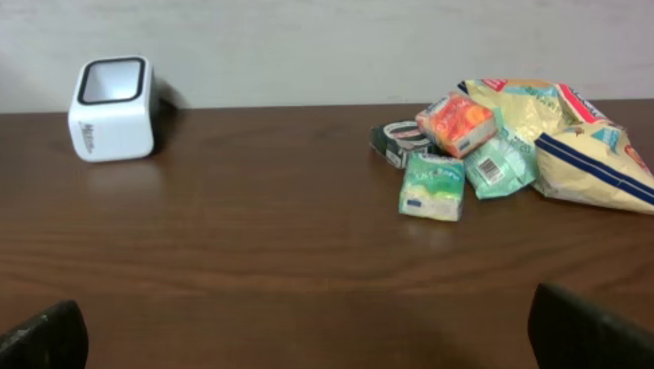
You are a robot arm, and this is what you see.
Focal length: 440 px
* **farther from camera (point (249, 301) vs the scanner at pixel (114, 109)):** scanner at pixel (114, 109)
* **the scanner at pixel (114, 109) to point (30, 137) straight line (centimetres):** 18
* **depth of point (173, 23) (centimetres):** 54
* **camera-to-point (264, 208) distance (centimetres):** 41
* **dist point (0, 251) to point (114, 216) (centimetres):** 10
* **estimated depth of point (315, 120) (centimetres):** 57
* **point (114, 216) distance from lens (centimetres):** 40
